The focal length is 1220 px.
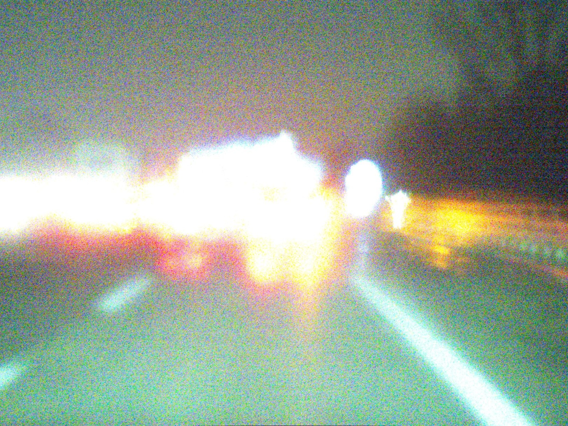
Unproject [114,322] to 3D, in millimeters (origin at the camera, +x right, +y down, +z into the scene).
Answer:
(-1995, 1283, 14309)

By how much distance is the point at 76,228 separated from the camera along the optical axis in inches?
2190

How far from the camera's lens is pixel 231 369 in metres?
10.9

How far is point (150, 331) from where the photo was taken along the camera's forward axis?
1416 centimetres

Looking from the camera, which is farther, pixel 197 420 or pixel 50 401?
pixel 50 401

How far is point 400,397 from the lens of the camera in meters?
9.38

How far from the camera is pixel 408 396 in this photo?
934 centimetres

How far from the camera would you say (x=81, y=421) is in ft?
27.3

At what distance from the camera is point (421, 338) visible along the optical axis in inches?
518

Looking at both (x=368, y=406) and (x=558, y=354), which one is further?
(x=558, y=354)

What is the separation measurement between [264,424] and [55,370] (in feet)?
8.78

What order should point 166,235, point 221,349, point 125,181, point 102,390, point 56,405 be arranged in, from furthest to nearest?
point 125,181, point 166,235, point 221,349, point 102,390, point 56,405

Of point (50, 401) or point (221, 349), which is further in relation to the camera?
point (221, 349)

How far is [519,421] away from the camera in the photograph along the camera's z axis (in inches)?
329

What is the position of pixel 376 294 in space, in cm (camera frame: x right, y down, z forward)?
(146, 127, 1907)

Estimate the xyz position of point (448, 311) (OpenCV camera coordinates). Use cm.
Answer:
(220, 131, 1624)

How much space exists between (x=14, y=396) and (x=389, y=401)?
2.82m

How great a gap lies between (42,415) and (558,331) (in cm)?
768

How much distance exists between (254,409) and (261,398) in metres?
0.44

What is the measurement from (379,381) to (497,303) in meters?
7.58

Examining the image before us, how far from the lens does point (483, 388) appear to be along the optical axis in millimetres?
9770

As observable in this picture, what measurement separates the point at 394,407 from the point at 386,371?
6.20ft

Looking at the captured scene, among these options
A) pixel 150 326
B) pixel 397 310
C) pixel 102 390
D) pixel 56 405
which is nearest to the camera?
pixel 56 405
